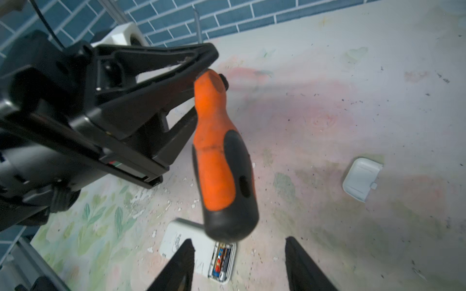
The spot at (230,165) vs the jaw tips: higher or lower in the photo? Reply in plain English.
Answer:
In the photo, the spot at (230,165) appears higher than the jaw tips.
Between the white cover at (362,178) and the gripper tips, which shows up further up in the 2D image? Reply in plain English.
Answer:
In the 2D image, the white cover at (362,178) appears further up.
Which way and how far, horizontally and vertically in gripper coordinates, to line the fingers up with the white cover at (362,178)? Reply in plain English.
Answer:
To line the gripper up with the white cover at (362,178) in its own frame, it should move 0.176 meters to the right and 0.045 meters down.
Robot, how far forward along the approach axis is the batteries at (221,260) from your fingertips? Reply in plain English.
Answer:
In the pointing direction, the distance still to close between the jaws and the batteries at (221,260) is 0.086 meters.
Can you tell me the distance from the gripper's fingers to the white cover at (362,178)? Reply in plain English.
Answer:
From the end effector fingertips to the white cover at (362,178) it is 0.220 meters.
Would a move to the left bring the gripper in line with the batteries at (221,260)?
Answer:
Yes
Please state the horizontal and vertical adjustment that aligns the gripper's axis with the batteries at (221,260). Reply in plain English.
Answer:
The in-plane displacement from the gripper axis to the batteries at (221,260) amounts to 0.021 meters to the left and 0.150 meters down.
